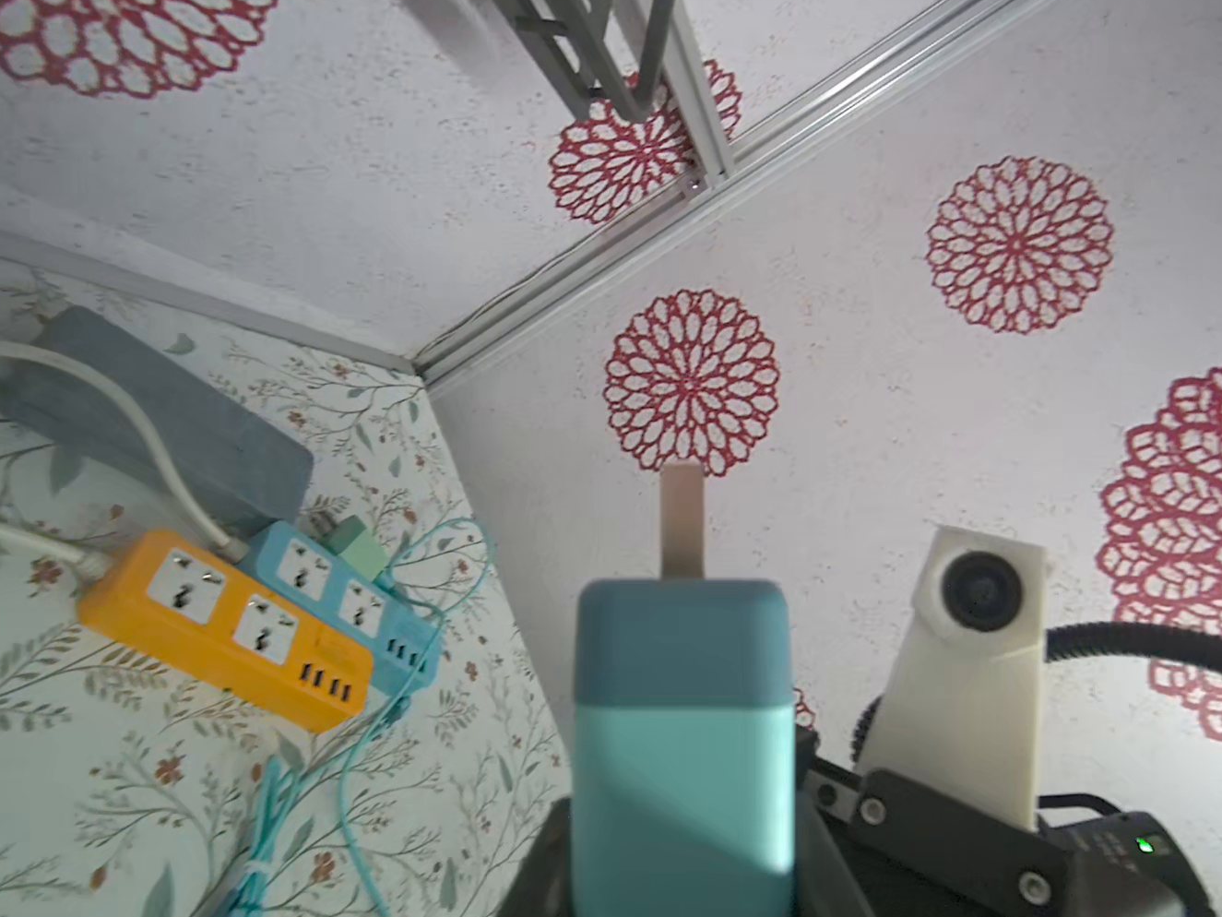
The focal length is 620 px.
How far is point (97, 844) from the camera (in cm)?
28.8
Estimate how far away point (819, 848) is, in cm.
7.7
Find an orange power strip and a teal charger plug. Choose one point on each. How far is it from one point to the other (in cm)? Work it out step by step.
Orange power strip: pixel (226, 626), depth ≈ 35.3 cm
Teal charger plug: pixel (682, 790), depth ≈ 7.1 cm
Difference across the image ≈ 26.8 cm
Depth difference = 35.3 - 7.1 = 28.2 cm
Straight-line distance = √(difference across the image² + depth difference²) = √(26.8² + 28.2²) = 38.9 cm
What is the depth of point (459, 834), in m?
0.477
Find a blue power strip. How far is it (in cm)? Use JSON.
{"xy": [351, 589], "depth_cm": 44.9}
